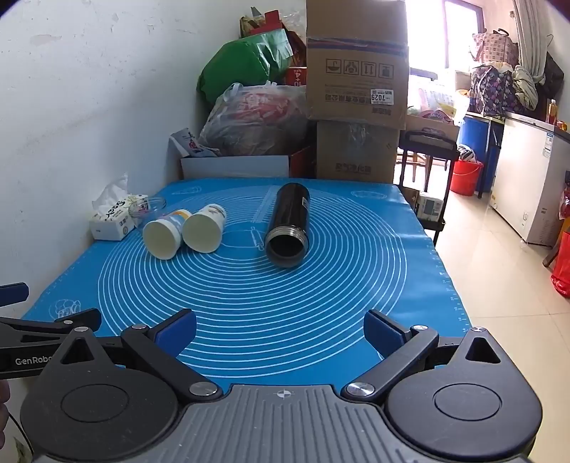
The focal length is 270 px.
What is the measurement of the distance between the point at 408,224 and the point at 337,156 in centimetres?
33.5

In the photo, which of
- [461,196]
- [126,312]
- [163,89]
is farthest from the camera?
[461,196]

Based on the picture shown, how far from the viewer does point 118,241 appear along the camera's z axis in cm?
46.4

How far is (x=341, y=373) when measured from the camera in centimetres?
23.5

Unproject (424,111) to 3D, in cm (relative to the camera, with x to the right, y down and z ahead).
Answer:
(42.9, -43.0, 66.0)

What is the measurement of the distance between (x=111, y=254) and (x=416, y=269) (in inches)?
20.83

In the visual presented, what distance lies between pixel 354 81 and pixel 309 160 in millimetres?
308

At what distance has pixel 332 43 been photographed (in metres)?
0.485

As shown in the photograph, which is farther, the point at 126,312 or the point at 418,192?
the point at 418,192

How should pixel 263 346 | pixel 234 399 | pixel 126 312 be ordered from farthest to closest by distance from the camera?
pixel 126 312, pixel 263 346, pixel 234 399

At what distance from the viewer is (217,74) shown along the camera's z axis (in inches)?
29.41

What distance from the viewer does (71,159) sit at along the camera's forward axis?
0.382 m

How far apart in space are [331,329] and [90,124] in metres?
0.604

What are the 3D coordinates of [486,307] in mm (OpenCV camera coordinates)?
(834, 237, 855)

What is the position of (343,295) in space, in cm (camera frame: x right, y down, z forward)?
(7.4, 5.6, 32.9)

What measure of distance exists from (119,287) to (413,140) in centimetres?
80.8

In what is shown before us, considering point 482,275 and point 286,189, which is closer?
point 286,189

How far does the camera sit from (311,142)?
84.9 cm

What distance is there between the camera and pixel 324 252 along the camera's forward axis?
41.4cm

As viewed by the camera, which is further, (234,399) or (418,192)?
(418,192)

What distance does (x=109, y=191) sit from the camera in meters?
0.465

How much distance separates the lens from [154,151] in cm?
66.3

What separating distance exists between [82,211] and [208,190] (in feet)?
1.090
